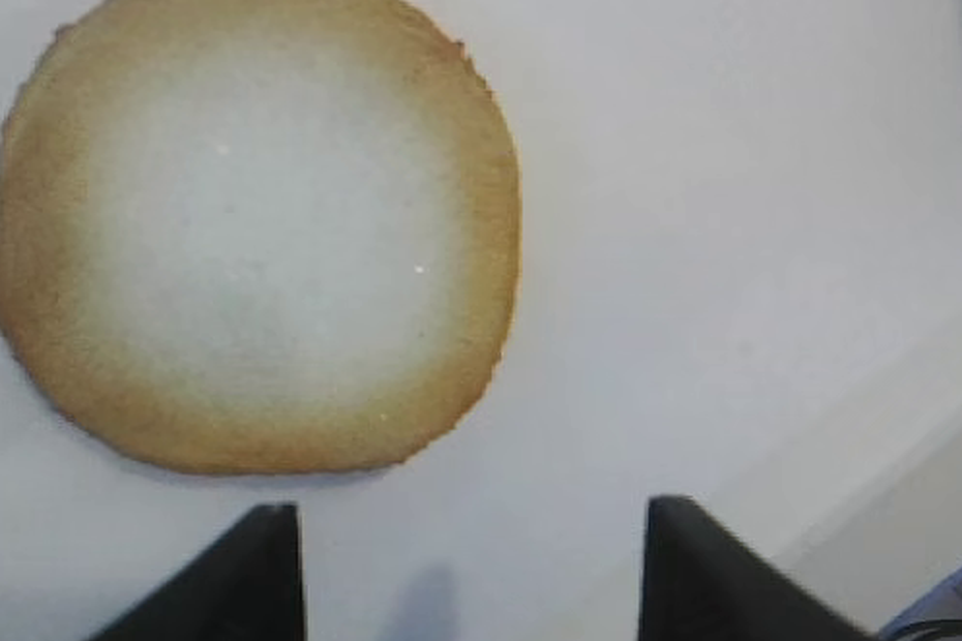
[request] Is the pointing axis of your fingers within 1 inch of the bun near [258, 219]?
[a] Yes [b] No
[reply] [b] No
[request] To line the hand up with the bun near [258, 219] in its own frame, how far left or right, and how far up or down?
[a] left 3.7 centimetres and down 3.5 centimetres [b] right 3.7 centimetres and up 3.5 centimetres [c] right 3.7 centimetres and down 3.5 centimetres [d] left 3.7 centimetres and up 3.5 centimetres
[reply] [d] left 3.7 centimetres and up 3.5 centimetres
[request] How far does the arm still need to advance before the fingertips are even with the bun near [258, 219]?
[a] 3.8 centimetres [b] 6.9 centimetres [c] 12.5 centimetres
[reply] [b] 6.9 centimetres
